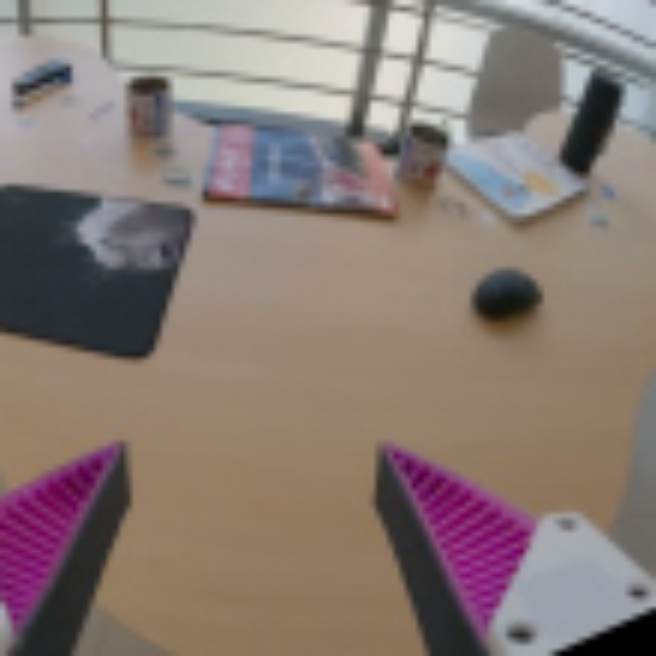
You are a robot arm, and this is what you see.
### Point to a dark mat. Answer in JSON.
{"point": [62, 259]}

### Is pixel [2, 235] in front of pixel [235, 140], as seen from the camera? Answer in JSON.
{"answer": true}

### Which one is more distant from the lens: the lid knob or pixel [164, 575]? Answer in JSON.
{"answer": null}

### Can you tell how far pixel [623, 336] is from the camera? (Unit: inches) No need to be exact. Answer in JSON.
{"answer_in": 26}

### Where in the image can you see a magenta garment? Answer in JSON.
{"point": null}

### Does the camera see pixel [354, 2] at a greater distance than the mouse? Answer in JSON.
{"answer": true}

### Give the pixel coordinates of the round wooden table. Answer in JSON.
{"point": [301, 342]}

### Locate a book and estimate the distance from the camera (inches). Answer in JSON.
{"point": [301, 175], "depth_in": 30}

